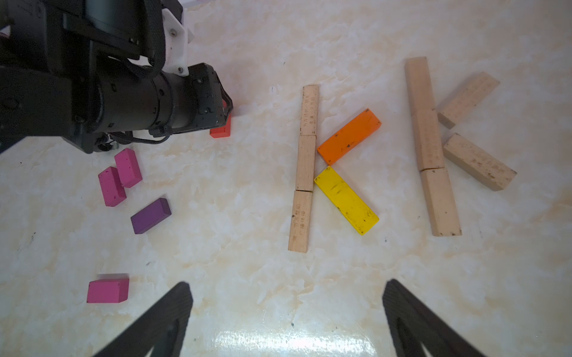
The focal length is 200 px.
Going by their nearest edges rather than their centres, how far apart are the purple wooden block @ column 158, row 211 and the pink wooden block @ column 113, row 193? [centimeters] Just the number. 4.5
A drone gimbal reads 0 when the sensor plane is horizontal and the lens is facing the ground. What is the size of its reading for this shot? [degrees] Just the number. 17
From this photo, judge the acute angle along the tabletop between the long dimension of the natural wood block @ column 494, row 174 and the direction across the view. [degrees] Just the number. 43
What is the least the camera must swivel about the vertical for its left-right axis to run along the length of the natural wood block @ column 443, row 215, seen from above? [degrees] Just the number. 86
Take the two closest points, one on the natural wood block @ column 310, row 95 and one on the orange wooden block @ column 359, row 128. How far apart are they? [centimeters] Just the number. 1.8
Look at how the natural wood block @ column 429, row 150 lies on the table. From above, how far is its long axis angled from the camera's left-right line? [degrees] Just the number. 90
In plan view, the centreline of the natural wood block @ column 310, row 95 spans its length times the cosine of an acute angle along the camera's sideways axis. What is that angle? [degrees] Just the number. 85
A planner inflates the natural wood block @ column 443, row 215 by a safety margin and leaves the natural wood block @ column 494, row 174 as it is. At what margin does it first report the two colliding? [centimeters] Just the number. 1.3
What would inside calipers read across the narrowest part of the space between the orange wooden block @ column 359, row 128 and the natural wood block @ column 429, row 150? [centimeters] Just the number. 3.9
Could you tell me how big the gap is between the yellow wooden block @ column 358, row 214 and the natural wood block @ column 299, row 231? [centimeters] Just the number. 1.3
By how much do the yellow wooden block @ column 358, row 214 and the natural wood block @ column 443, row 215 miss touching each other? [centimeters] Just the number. 5.8
